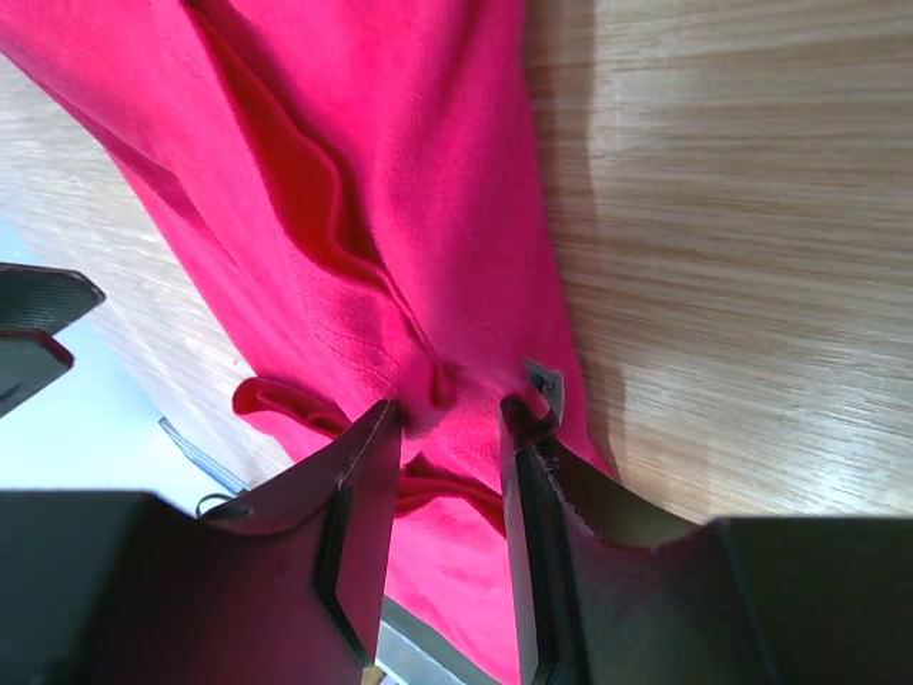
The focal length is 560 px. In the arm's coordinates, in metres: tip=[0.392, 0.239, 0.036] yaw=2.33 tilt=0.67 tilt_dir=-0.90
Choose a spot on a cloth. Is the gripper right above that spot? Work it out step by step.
Cloth: pixel (328, 156)
Spot straight below the gripper: (448, 409)
Error right in the picture ≈ -0.037 m
Error up in the picture ≈ 0.060 m
Picture right, in the arm's axes = (cos(yaw), sin(yaw)) = (cos(2.33), sin(2.33)) = (-0.688, 0.725)
Picture up, in the arm's axes = (-sin(yaw), cos(yaw)) = (-0.725, -0.688)
Move = error right * picture right + error up * picture up = -0.037 * (-0.688, 0.725) + 0.060 * (-0.725, -0.688) = (-0.018, -0.068) m
Goal = tip + move = (0.392, 0.239) + (-0.018, -0.068) = (0.374, 0.171) m
Length of the move = sqrt((-0.018)^2 + (-0.068)^2) = 0.070 m
Lined up (within 0.02 m)? 0.070 >= 0.02, so no
